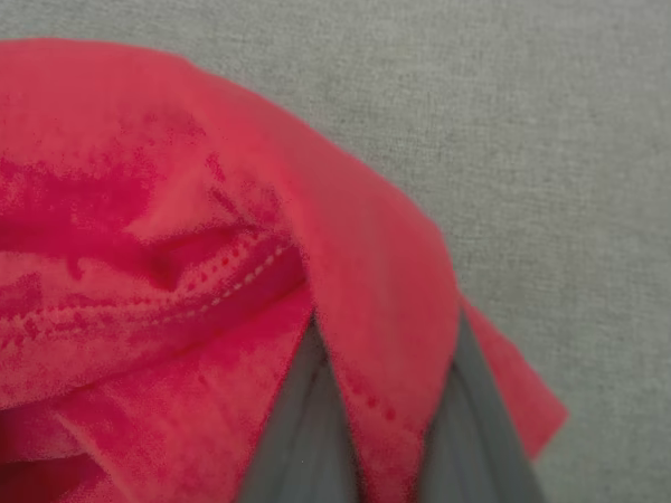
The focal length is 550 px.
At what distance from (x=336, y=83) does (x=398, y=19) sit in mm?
44

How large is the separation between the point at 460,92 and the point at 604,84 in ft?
0.198

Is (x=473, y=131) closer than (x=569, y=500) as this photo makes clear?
No

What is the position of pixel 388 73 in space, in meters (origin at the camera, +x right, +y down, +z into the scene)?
(0.021, -0.070, 0.208)

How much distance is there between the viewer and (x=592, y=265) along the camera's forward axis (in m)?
0.179

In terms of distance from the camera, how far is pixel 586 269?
178 mm

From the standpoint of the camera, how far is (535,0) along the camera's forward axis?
226 mm

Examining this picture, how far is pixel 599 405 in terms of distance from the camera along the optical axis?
0.164m

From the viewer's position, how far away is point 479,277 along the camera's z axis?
0.582 feet

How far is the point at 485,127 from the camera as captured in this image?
0.198m

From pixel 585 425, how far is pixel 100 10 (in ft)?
0.771

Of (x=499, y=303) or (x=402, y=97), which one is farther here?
(x=402, y=97)

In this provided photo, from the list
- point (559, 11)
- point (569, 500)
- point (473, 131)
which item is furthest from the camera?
point (559, 11)

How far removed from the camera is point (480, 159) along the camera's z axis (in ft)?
0.634

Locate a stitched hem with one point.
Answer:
(112,313)

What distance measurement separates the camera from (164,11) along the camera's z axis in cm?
22.1

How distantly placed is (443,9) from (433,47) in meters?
0.023

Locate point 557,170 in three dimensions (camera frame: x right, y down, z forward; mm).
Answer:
(81, -30, 192)
